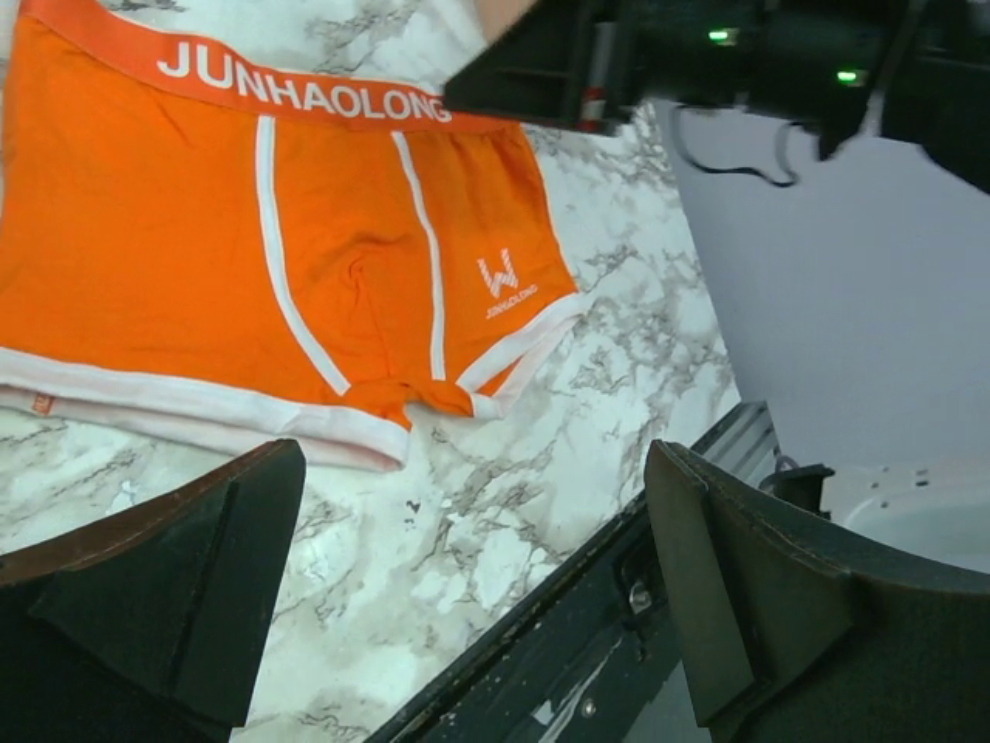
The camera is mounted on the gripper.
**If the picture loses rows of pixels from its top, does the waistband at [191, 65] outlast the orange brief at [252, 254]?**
no

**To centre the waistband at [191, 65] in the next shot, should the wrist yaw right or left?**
left

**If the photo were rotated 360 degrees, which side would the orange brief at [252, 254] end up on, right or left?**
left

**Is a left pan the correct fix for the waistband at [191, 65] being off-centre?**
yes

